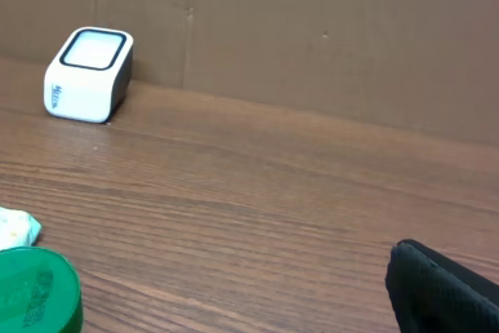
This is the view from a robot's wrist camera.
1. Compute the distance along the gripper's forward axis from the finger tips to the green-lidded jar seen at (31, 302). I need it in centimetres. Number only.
6.8
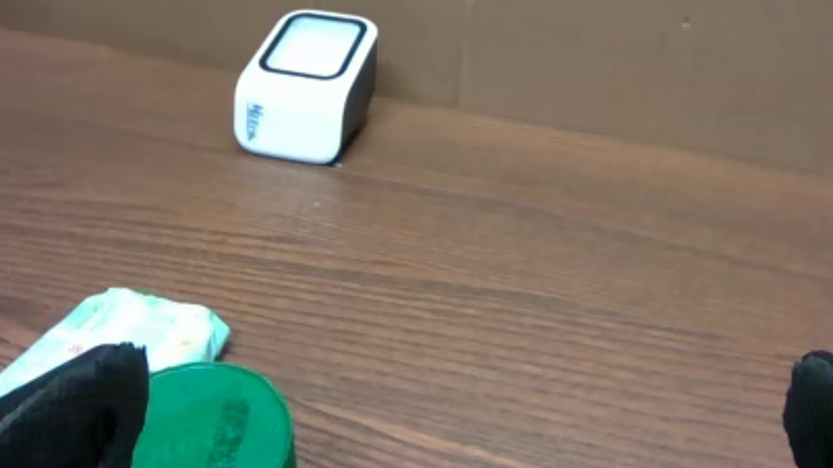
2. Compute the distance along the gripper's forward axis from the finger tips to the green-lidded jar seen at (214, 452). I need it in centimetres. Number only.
6.8
